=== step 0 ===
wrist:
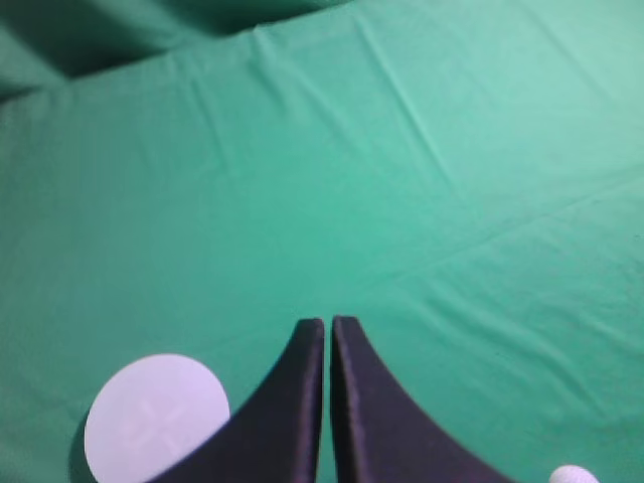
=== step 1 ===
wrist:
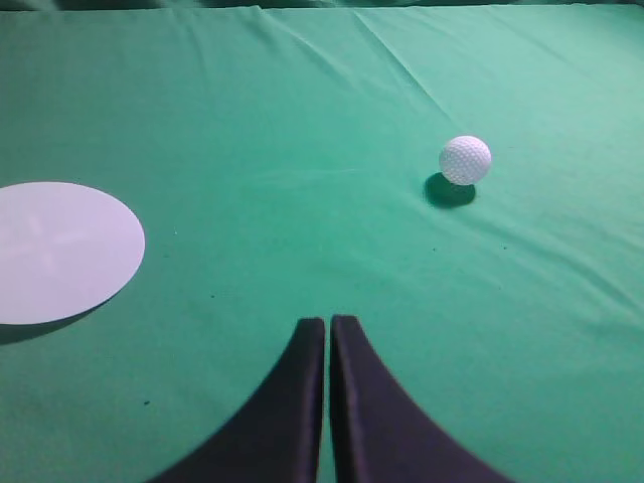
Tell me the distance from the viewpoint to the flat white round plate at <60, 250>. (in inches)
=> 12.0
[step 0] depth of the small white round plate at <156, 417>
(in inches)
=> 16.9
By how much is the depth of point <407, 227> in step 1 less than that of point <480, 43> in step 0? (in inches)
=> 10.1
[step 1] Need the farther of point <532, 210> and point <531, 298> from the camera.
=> point <532, 210>
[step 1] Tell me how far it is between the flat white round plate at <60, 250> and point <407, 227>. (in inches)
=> 9.1
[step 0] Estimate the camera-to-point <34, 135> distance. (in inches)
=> 22.0
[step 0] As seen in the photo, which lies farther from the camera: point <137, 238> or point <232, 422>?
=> point <137, 238>
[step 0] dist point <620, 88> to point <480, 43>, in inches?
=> 6.8
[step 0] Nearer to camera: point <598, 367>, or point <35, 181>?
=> point <598, 367>
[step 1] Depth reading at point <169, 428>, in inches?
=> 9.5
